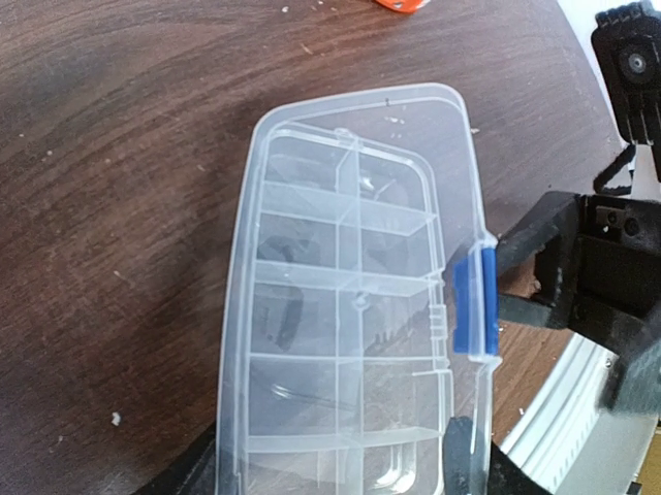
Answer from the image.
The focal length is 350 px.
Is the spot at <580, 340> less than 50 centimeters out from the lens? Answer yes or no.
yes

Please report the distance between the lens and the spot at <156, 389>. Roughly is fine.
In camera coordinates, the spot at <156, 389> has a depth of 0.10 meters.

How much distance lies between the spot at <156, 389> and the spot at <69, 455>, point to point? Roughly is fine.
A straight line from the spot at <156, 389> to the spot at <69, 455> would be 0.04 meters long.

